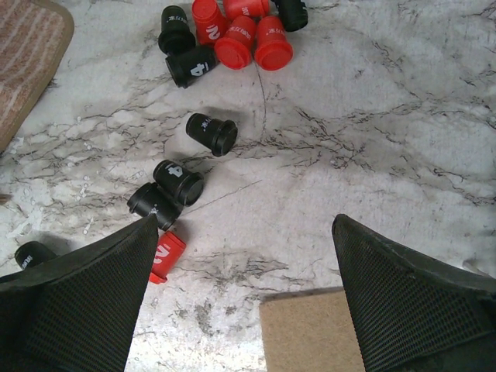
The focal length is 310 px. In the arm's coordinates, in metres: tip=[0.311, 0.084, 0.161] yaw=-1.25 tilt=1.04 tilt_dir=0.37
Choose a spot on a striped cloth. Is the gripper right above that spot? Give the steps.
Striped cloth: pixel (36, 27)
Where the gripper would land: (256, 230)
Offset right in the image ≈ -0.237 m
Offset up in the image ≈ 0.220 m
Image right, in the arm's axes = (cos(yaw), sin(yaw)) = (cos(-1.25), sin(-1.25)) = (0.315, -0.949)
Image up, in the arm's axes = (-sin(yaw), cos(yaw)) = (0.949, 0.315)
Move = offset right * image right + offset up * image up = -0.237 * (0.315, -0.949) + 0.220 * (0.949, 0.315) = (0.134, 0.294) m
Target = tip + move = (0.311, 0.084) + (0.134, 0.294) = (0.445, 0.378) m
Distance to move = sqrt(0.134^2 + 0.294^2) = 0.323 m
Lined up (within 0.02 m)? 0.323 >= 0.02, so no
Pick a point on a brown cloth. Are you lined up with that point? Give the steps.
Brown cloth: pixel (307, 331)
Where the gripper would land: (256, 230)
Offset right in the image ≈ 0.046 m
Offset up in the image ≈ -0.091 m
Image right, in the arm's axes = (cos(yaw), sin(yaw)) = (cos(-1.25), sin(-1.25)) = (0.315, -0.949)
Image up, in the arm's axes = (-sin(yaw), cos(yaw)) = (0.949, 0.315)
Move = offset right * image right + offset up * image up = 0.046 * (0.315, -0.949) + (-0.091) * (0.949, 0.315) = (-0.072, -0.072) m
Target = tip + move = (0.311, 0.084) + (-0.072, -0.072) = (0.239, 0.012) m
Distance to move = sqrt((-0.072)^2 + (-0.072)^2) = 0.102 m
Lined up (within 0.02 m)? 0.102 >= 0.02, so no
